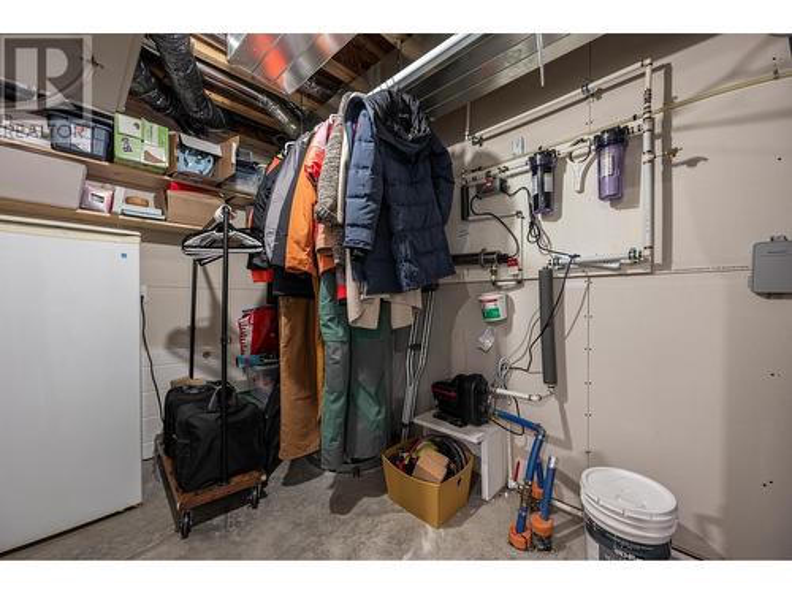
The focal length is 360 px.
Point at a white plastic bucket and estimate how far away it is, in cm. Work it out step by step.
Location: (626, 515)
Edge pixels: (580, 477), (670, 552)
Size in pixels = √((670 - 580)² + (552 - 477)²) = 117 px
Real size ≈ 37.8 cm
Depth = focal length · real size / size in pixels = 360 · 37.8 / 117 = 116.3 cm
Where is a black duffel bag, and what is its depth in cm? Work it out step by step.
Location: (208, 441)
Edge pixels: (176, 471), (260, 409)
Size in pixels = √((260 - 176)² + (471 - 409)²) = 104 px
Real size ≈ 42.9 cm
Depth = focal length · real size / size in pixels = 360 · 42.9 / 104 = 148.5 cm
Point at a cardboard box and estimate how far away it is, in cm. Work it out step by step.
Location: (428, 493)
Edge pixels: (385, 480), (466, 501)
Size in pixels = √((466 - 385)² + (501 - 480)²) = 84 px
Real size ≈ 34.7 cm
Depth = focal length · real size / size in pixels = 360 · 34.7 / 84 = 148.7 cm
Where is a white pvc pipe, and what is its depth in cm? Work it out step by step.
Location: (648, 167)
Edge pixels: (648, 60), (650, 260)
Size in pixels = √((650 - 648)² + (260 - 60)²) = 200 px
Real size ≈ 74.6 cm
Depth = focal length · real size / size in pixels = 360 · 74.6 / 200 = 134.3 cm
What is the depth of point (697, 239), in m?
1.281
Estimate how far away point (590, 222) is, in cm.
150.8
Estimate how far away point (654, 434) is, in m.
1.368
